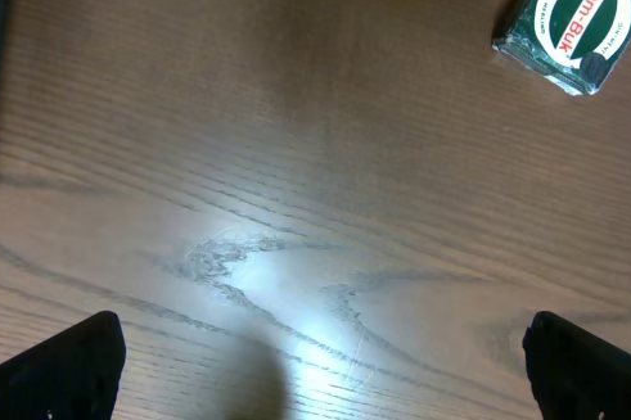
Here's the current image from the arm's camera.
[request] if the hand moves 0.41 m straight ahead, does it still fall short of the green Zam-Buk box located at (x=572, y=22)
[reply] no
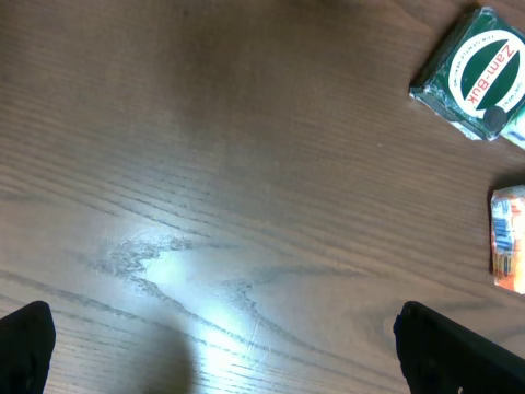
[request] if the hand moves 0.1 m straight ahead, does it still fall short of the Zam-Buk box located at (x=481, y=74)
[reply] yes
